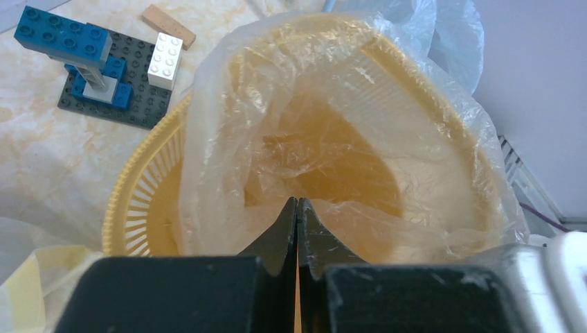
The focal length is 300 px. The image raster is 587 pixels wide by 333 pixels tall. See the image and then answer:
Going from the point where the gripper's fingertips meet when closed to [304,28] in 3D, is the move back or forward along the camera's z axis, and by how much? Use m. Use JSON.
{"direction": "forward", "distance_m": 0.048}

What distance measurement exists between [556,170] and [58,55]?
94.0cm

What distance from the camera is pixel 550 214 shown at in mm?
753

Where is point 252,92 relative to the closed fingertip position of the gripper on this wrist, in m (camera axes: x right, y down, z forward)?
(-0.027, -0.062, 0.026)

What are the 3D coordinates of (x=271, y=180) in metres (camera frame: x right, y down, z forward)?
(-0.030, 0.016, 0.335)

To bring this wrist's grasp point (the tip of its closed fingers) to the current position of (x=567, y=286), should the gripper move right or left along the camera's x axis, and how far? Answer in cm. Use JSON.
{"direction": "right", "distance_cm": 6.1}

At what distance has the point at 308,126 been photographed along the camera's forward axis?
0.968 ft

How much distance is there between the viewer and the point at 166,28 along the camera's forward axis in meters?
0.449

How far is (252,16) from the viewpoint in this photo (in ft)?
1.713

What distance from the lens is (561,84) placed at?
576mm

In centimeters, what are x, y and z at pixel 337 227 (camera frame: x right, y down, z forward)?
(3.8, 6.0, 29.5)

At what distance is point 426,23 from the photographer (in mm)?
436

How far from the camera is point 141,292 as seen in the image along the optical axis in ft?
0.102

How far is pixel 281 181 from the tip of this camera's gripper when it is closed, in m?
0.188

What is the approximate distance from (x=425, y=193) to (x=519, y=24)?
49.2cm

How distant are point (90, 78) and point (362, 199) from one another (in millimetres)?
342

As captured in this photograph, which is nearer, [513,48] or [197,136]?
[197,136]

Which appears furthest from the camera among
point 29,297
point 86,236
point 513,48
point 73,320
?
point 513,48

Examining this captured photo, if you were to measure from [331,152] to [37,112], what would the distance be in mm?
383

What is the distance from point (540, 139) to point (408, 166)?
59.2 centimetres

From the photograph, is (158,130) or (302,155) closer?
(158,130)

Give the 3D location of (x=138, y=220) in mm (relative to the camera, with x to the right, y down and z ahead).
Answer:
(-88, 30, 163)

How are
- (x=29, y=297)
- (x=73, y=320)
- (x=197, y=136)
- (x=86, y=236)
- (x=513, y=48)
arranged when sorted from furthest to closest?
(x=513, y=48), (x=86, y=236), (x=29, y=297), (x=197, y=136), (x=73, y=320)

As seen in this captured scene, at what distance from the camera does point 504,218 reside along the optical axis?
9.48 inches

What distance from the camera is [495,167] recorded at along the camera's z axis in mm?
238

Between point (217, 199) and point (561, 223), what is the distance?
0.948 meters

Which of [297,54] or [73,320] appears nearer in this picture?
[73,320]
